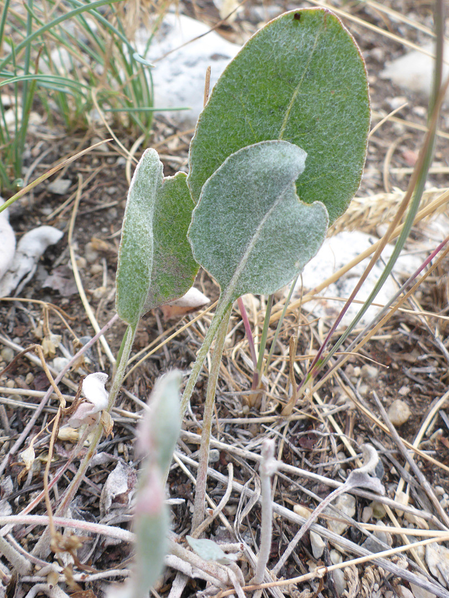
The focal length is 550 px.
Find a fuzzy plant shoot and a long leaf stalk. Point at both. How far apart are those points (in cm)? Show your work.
Fuzzy plant shoot: at (249, 180), depth ≈ 14.4 cm
Long leaf stalk: at (96, 439), depth ≈ 15.3 cm
Difference in the image plane ≈ 8.2 cm
Depth difference = 15.3 - 14.4 = 0.9 cm
Straight-line distance = √(difference in the image plane² + depth difference²) = √(8.2² + 0.9²) = 8.2 cm
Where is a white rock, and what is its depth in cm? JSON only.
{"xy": [349, 279], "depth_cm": 25.7}
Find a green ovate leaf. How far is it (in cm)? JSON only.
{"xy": [291, 105], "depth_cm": 14.8}
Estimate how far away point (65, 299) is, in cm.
23.0
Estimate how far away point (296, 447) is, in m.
0.192
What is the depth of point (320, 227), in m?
0.141
